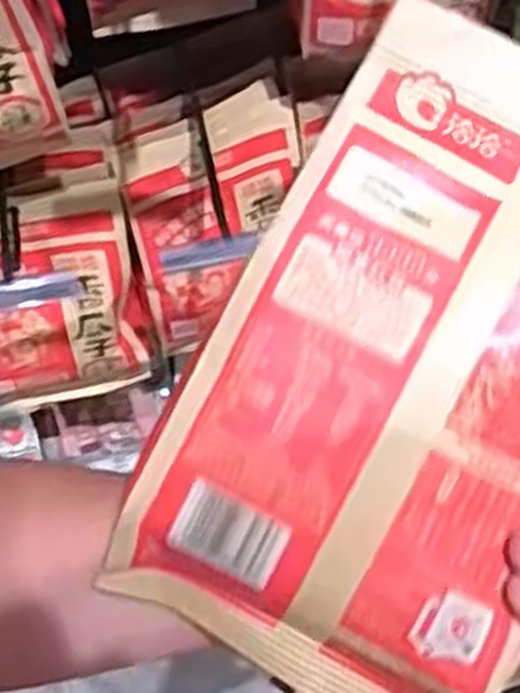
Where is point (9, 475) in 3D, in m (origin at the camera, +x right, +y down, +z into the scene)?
(-0.092, 0.048, 0.356)

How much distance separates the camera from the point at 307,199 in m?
0.314

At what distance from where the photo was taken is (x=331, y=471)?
30.5 centimetres

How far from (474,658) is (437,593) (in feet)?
0.078

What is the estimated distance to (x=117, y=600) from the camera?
0.347m

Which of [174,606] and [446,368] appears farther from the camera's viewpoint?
[174,606]

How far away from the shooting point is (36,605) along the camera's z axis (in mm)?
342

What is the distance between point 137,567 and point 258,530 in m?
0.051

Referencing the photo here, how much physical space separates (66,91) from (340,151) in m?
0.584

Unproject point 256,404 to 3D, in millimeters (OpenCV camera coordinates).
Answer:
(-1, 19, 311)

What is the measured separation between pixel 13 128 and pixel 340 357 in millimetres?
408

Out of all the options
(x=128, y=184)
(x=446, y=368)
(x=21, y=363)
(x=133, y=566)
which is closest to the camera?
(x=446, y=368)

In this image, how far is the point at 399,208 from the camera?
315mm

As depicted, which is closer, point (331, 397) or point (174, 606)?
point (331, 397)

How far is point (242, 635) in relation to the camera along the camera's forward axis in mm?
339

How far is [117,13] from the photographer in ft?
2.417

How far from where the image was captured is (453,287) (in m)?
0.305

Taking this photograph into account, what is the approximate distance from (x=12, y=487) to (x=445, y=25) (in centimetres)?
22.7

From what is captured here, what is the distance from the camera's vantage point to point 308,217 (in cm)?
31.1

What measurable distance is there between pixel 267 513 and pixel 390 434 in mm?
47

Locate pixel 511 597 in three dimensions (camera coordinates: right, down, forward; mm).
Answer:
(81, 81, 305)

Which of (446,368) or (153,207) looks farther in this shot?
(153,207)

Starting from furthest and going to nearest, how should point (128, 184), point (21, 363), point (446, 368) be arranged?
point (21, 363)
point (128, 184)
point (446, 368)
